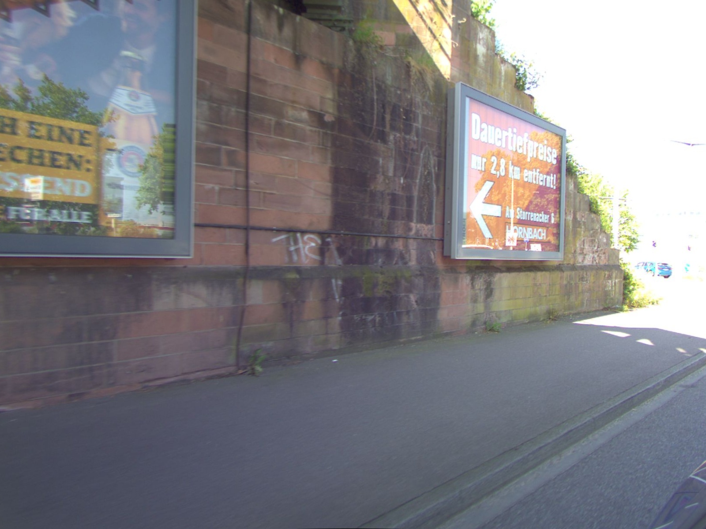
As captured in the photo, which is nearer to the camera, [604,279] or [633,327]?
[633,327]

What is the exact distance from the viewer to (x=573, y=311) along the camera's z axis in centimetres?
1041

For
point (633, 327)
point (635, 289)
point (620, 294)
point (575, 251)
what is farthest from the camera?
point (635, 289)

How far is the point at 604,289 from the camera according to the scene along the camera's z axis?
11.5 m

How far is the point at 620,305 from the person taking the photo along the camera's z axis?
1219 centimetres

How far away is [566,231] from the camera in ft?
31.7

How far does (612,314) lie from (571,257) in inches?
81.8

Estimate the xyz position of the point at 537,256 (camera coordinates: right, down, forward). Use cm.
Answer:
(2564, -101, 5437)

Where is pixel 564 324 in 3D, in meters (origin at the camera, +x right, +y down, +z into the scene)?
(4.71, 1.18, 8.85)

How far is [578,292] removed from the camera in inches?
412

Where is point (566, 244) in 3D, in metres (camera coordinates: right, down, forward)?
(5.52, -0.46, 10.22)

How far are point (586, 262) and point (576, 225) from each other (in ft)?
5.01

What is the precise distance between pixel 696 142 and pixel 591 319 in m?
32.2

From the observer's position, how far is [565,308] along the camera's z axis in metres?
9.52

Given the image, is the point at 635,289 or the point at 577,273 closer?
the point at 577,273

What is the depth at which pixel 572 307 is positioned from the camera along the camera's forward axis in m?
10.3

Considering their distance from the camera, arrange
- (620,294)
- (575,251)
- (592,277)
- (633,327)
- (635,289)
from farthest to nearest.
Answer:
(635,289)
(620,294)
(592,277)
(575,251)
(633,327)

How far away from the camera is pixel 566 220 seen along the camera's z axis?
966 centimetres

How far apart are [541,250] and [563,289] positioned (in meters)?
48.7

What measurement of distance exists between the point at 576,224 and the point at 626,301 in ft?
14.0

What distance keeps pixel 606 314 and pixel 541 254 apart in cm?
4788

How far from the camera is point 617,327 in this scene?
28.6 ft
